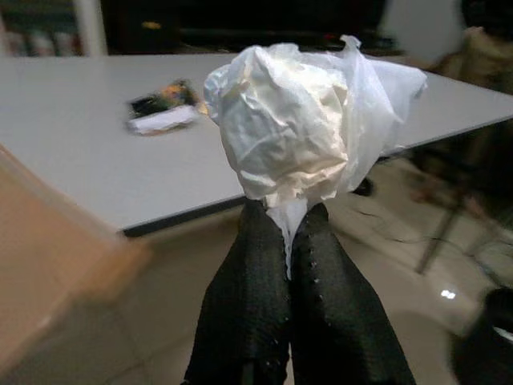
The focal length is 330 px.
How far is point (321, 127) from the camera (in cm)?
8.2
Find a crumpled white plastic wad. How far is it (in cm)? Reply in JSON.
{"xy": [296, 120], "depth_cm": 8.1}
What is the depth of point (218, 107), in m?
0.090
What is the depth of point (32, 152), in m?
0.348
